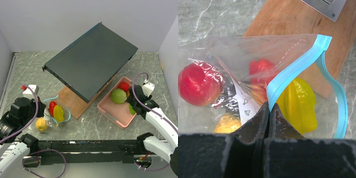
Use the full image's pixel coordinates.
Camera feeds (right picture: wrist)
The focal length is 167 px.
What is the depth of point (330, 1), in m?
0.390
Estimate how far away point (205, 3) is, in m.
0.343
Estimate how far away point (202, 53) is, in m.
0.327
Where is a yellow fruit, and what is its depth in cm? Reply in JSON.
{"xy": [301, 105], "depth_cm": 21.9}
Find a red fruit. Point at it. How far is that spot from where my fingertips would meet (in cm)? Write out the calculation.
Where the fingertips would meet: pixel (271, 106), depth: about 14.9 cm
Red fruit: pixel (199, 83), depth: about 26.3 cm
Ahead = object depth - fingertip depth = 26.3 - 14.9 = 11.4 cm
Right of the fingertips: about -12.1 cm
Down from the fingertips: about -2.2 cm
Straight-line distance = sqrt(ahead^2 + right^2 + down^2) = sqrt(11.4^2 + (-12.1)^2 + (-2.2)^2) = 16.8 cm
